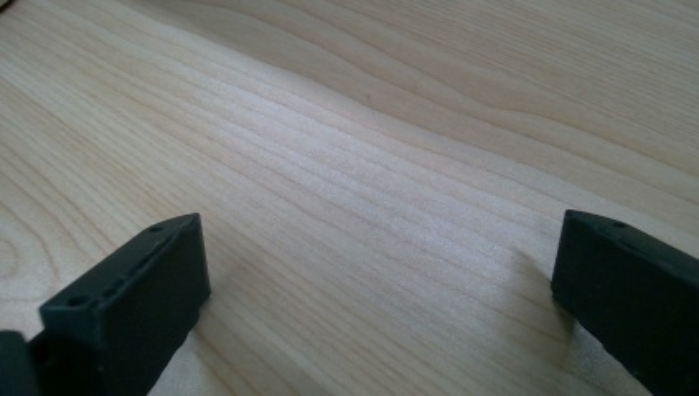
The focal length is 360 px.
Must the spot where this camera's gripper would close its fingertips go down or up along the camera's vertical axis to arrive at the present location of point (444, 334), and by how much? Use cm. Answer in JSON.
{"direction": "down", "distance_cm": 2.9}

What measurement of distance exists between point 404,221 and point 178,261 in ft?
0.205

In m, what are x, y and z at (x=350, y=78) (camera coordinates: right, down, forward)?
(0.001, -0.044, 0.133)

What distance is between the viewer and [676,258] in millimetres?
61

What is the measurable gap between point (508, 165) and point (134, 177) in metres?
0.120

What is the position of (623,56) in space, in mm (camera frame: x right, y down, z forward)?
(108, -55, 139)

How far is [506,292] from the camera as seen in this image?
0.098 m

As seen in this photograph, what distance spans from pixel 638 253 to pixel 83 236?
5.34 inches

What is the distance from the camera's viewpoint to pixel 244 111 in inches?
4.95

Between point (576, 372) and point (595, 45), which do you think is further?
point (595, 45)

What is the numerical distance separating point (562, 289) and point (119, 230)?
123 mm

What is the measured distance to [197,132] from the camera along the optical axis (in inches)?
4.78

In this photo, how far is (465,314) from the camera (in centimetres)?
9.5

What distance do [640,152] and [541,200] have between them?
42 mm

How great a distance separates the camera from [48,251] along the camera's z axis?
10.2cm

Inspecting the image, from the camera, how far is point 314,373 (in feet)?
0.290

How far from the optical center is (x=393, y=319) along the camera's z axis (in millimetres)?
94

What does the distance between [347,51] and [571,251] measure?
10.5 centimetres

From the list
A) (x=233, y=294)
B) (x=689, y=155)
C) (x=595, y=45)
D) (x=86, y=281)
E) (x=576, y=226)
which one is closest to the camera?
(x=86, y=281)

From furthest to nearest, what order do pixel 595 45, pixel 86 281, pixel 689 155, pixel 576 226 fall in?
pixel 595 45, pixel 689 155, pixel 576 226, pixel 86 281

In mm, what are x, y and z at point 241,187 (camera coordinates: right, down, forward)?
(-34, -3, 112)

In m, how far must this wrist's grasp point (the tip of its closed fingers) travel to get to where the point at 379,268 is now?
0.018

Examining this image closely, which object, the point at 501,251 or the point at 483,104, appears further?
the point at 483,104

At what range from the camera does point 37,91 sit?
0.425ft

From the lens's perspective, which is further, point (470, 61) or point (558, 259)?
point (470, 61)

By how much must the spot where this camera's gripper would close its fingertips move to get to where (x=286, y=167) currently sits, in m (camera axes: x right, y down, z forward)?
(-0.029, -0.016, 0.003)

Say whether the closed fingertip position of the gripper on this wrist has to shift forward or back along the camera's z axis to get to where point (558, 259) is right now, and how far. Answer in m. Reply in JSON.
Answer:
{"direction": "back", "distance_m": 0.029}
